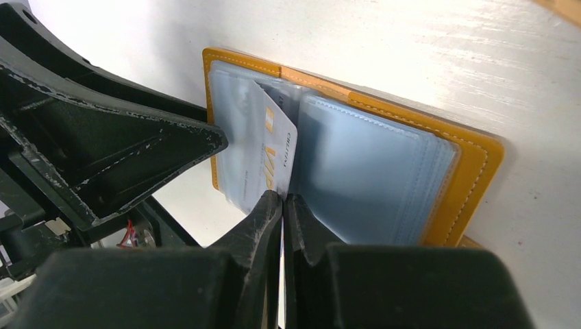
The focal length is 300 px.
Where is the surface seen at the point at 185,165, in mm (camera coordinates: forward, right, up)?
(169, -59, -1)

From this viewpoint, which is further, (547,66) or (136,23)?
(136,23)

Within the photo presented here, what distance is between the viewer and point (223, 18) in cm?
16.4

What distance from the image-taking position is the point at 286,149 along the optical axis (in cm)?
13.9

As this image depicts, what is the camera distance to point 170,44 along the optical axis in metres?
0.210

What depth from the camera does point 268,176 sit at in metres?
0.161

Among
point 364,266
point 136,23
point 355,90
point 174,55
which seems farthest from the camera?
point 136,23

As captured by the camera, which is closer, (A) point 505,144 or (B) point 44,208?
(A) point 505,144

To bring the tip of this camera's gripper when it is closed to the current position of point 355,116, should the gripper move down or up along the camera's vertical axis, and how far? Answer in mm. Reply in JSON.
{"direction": "up", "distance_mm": 37}

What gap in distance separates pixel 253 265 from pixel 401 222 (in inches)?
3.01

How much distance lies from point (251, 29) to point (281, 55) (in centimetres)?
2.4

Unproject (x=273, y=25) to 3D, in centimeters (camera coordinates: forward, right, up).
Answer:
(14.2, -0.7, 6.7)

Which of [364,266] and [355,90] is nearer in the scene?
[364,266]

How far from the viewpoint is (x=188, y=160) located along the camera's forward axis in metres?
0.170

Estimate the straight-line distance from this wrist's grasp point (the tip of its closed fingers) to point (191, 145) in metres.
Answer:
0.062

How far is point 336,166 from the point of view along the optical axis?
0.436ft

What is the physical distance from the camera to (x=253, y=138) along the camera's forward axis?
167 millimetres

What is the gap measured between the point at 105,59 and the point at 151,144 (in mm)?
218

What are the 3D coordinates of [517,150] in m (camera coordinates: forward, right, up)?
(0.093, 0.073, 0.004)

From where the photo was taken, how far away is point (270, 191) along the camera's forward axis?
0.144m

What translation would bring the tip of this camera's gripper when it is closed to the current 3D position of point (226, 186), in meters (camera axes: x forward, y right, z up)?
(0.062, -0.042, 0.001)

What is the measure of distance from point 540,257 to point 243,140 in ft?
0.471

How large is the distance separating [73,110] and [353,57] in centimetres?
12.5

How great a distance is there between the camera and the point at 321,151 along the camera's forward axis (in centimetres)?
13.6

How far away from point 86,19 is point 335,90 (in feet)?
1.025

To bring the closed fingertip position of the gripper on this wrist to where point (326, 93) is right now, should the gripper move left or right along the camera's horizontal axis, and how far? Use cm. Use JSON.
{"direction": "right", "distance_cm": 2.0}

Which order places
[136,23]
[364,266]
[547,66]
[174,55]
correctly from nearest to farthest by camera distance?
[364,266]
[547,66]
[174,55]
[136,23]
